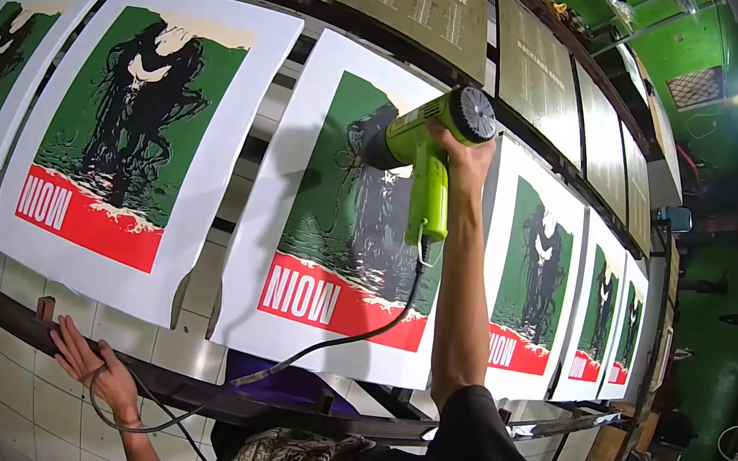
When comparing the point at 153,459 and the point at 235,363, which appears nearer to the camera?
the point at 153,459

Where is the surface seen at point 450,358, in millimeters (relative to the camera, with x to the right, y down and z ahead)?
(111, 165, 389)

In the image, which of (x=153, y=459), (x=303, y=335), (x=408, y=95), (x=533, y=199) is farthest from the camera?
(x=533, y=199)

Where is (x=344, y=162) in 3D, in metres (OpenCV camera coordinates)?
(-0.042, -0.123, 0.565)

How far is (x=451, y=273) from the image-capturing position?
1.315 feet

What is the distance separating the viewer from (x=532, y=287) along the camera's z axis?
0.763m

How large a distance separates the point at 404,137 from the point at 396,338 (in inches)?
14.55

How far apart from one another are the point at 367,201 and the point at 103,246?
0.465m

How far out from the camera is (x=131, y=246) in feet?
1.318

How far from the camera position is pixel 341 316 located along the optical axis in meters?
0.542

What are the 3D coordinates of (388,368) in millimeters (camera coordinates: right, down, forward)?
(43, 262, 575)

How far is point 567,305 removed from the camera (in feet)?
2.729

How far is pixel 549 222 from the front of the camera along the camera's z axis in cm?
80.8

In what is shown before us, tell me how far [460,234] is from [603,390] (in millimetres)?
1321

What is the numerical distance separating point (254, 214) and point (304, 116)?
19.6 centimetres

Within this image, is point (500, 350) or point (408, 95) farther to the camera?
point (500, 350)

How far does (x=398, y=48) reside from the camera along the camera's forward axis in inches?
29.46

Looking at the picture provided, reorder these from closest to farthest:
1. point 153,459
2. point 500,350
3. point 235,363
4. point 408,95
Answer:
point 153,459
point 235,363
point 408,95
point 500,350

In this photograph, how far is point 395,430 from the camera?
53.0cm

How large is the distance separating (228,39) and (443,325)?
0.604 metres

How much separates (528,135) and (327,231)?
2.456ft

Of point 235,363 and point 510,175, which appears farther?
point 510,175

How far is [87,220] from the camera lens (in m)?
0.369
